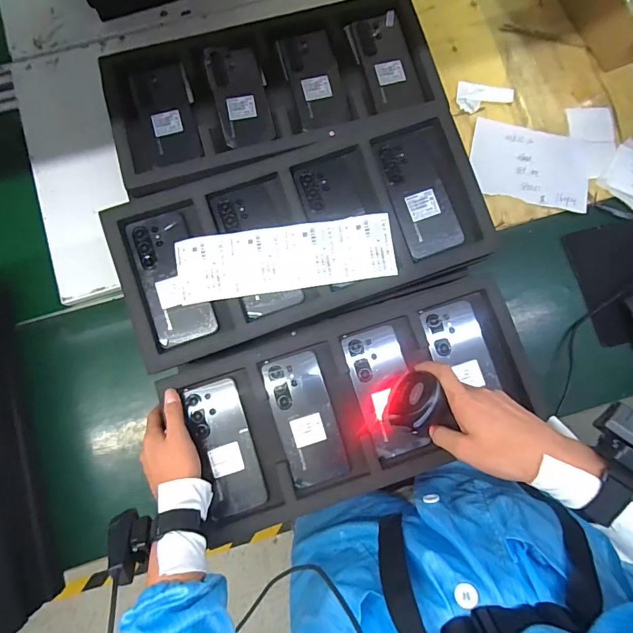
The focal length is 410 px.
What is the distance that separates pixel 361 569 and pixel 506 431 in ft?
0.755

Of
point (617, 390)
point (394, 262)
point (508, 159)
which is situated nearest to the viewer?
point (394, 262)

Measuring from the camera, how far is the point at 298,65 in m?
0.624

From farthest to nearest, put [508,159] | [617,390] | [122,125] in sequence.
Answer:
[508,159], [617,390], [122,125]

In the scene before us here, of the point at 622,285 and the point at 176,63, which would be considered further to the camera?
the point at 622,285

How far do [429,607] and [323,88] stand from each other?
2.190 ft

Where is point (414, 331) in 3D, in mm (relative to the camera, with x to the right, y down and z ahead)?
(134, 21, 558)

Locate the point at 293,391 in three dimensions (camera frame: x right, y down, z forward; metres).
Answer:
(-0.031, 0.102, 0.548)

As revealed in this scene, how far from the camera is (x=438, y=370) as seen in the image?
455 mm

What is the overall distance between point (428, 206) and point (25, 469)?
0.692m

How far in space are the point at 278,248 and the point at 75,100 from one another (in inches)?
21.42

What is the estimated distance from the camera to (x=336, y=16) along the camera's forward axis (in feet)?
2.045

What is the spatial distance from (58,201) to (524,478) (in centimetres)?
81.2

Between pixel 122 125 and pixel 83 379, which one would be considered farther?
pixel 83 379

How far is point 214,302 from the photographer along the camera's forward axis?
1.716 ft

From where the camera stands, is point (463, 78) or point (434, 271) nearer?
point (434, 271)

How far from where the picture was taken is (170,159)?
58.5 centimetres

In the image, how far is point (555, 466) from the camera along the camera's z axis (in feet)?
1.183

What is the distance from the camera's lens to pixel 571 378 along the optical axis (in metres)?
0.652

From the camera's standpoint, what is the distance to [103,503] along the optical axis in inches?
25.58

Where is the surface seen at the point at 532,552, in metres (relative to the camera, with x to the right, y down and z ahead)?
(0.218, 0.237, 0.409)

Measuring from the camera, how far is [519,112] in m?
0.745

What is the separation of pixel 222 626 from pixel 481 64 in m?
0.940
